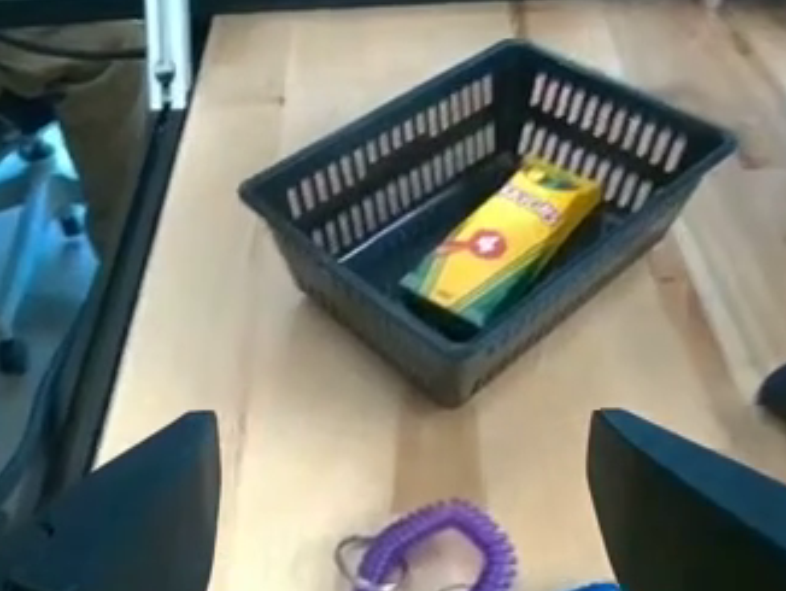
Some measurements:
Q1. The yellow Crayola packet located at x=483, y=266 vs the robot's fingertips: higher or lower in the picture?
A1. Higher.

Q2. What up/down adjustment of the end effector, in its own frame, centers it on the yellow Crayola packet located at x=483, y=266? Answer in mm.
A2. Down 38 mm.

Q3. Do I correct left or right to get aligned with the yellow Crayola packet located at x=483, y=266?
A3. Right.

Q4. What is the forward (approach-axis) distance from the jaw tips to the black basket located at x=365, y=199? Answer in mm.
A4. 223 mm.

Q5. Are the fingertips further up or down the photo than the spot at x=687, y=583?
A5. Up.

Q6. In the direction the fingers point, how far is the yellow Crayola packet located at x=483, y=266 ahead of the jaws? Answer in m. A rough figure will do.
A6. 0.19 m.

